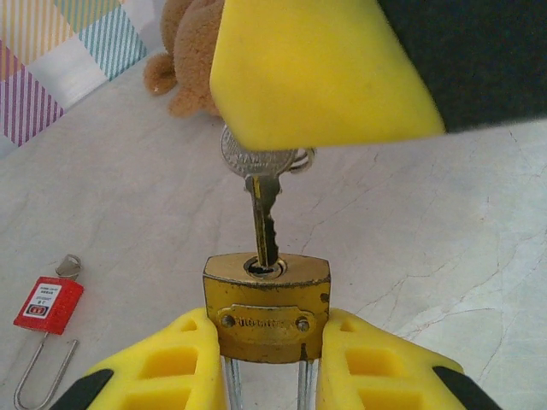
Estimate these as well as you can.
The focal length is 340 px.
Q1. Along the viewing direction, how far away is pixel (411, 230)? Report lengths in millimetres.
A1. 276 millimetres.

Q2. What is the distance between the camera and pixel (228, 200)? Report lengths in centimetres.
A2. 34.1 centimetres.

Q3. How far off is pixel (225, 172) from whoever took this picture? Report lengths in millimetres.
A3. 366 millimetres.

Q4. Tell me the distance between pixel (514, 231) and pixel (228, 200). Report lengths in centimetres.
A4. 24.6 centimetres.

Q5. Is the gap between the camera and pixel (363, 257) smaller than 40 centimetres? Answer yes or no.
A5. Yes.

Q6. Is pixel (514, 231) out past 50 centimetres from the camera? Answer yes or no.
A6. No.

